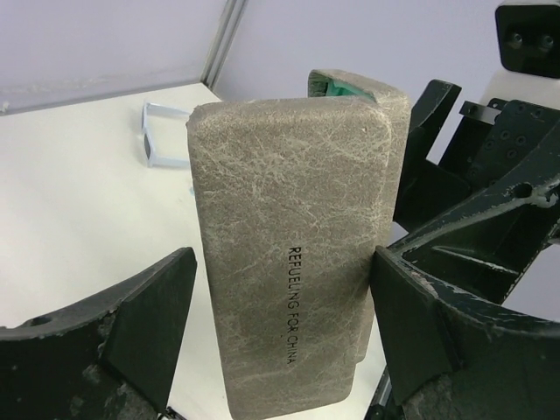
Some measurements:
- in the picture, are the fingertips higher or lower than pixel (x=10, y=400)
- higher
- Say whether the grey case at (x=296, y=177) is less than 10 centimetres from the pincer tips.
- yep
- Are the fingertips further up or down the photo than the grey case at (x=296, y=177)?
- down
